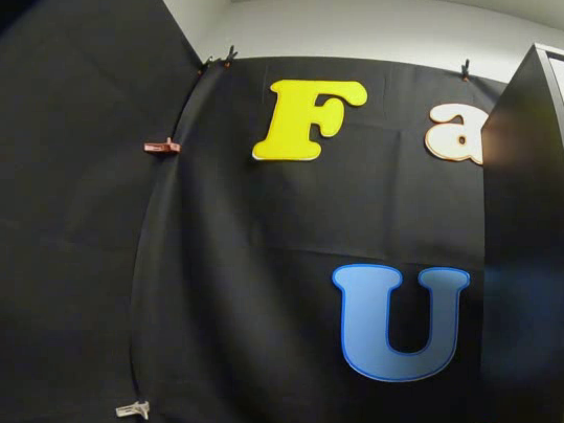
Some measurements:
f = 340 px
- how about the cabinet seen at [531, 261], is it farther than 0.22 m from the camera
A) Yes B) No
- A)
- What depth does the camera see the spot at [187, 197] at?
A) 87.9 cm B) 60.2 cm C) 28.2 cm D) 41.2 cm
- A)
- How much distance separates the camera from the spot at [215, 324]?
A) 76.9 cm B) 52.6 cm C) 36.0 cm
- A)
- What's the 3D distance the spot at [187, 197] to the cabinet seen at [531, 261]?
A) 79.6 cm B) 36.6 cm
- A)
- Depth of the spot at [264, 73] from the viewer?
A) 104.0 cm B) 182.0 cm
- A)
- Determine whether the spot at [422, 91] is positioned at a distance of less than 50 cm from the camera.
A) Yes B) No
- B)
